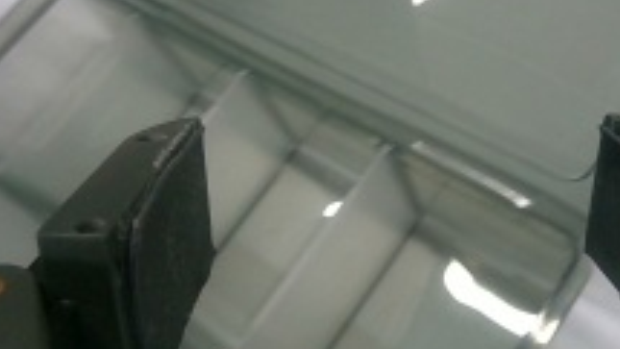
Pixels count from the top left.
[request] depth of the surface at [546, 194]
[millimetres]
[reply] around 169 mm
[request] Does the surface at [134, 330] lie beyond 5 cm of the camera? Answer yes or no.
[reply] yes
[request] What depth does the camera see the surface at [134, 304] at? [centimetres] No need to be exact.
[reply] around 7 cm
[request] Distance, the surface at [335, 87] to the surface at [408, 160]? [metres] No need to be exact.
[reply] around 0.07 m
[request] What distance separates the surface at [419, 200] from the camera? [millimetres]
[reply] around 172 mm
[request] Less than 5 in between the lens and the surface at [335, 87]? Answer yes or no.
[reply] no
